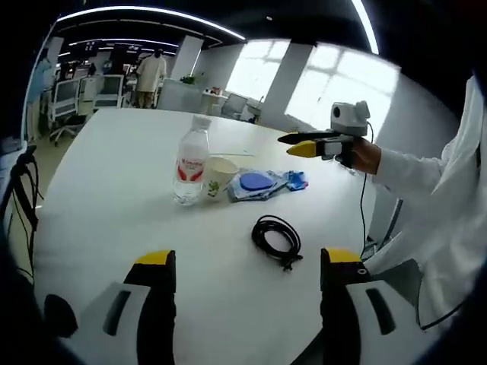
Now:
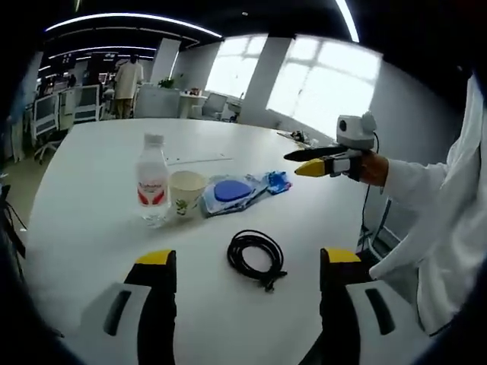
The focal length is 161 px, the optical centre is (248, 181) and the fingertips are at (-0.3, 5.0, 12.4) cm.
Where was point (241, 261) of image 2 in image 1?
[264, 241]
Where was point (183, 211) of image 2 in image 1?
[214, 193]
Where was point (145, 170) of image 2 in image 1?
[189, 149]
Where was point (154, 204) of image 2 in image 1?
[192, 181]
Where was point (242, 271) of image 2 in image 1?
[265, 249]
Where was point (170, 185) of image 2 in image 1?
[206, 167]
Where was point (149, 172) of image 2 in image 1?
[192, 151]
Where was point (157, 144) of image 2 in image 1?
[205, 126]
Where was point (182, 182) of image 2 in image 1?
[217, 166]
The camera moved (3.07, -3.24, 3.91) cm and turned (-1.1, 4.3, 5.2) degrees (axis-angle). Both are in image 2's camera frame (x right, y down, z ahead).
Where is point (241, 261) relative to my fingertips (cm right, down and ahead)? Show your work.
Same point in image 1: (264, 241)
Lens distortion: too large to triangulate
Depth by eye ≈ 25.3 cm
Right of the camera ≈ -1.3 cm
Down from the camera ≈ 13.8 cm
Offset = (right, down, depth) − fingertips = (-1.3, 13.8, 25.3) − (-0.3, 5.0, 12.4) = (-1.0, 8.8, 12.9) cm
If I closed now, would that point be between the fingertips? no
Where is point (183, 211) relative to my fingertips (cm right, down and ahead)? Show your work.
Same point in image 1: (214, 193)
Lens distortion: too large to triangulate
Depth by eye ≈ 29.0 cm
Right of the camera ≈ -12.6 cm
Down from the camera ≈ 5.9 cm
Offset = (right, down, depth) − fingertips = (-12.6, 5.9, 29.0) − (-0.3, 5.0, 12.4) = (-12.3, 0.9, 16.6) cm
If I closed now, would that point be between the fingertips? no
